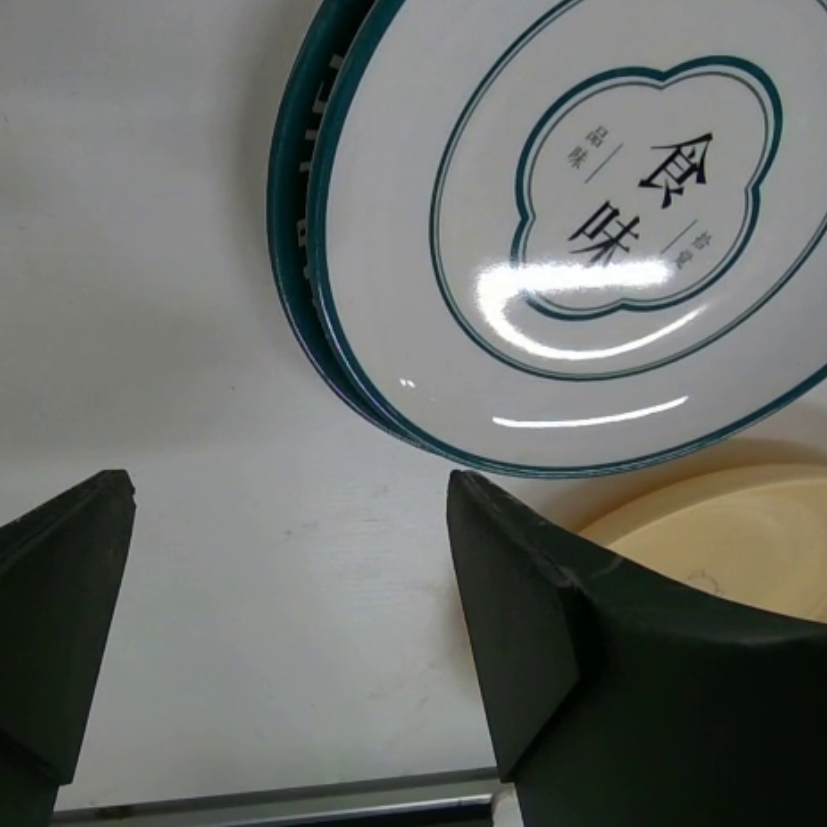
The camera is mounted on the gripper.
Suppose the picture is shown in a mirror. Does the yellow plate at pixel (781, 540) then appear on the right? No.
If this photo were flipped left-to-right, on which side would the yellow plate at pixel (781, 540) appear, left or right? Left.
